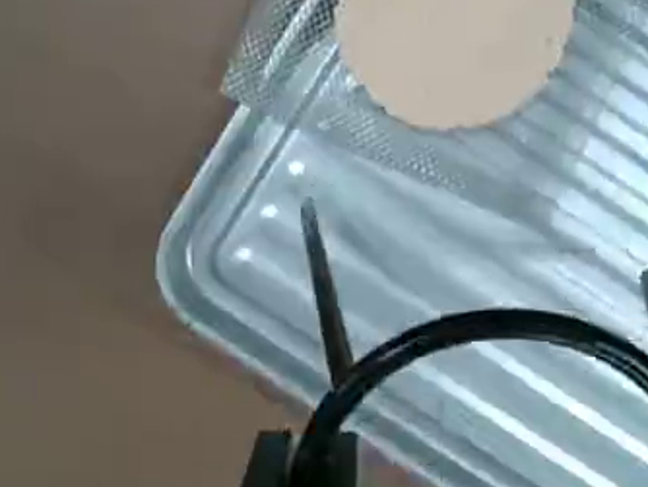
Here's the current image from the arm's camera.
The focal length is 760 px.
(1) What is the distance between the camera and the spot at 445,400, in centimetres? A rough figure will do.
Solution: 30
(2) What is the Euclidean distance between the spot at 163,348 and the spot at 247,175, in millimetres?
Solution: 80
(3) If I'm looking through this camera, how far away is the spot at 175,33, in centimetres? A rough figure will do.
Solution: 29
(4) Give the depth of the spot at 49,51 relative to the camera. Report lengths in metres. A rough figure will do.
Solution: 0.29
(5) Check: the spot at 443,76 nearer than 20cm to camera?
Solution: No
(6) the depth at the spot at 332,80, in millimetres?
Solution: 275
